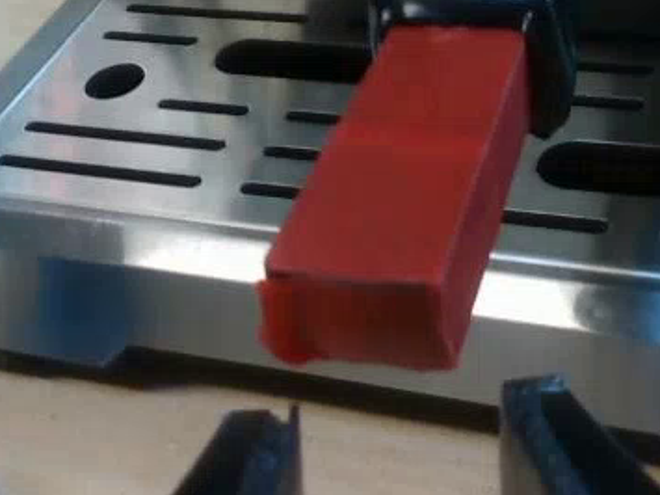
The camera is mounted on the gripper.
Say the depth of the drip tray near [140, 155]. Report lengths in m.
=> Close to 0.320m.
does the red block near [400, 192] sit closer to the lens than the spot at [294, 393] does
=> yes
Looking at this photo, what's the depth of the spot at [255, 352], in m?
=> Around 0.296m.
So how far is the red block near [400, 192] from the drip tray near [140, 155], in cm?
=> My estimate is 20.1cm.
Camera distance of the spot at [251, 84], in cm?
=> I'd say 33.6cm.
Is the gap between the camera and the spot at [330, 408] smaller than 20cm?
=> no
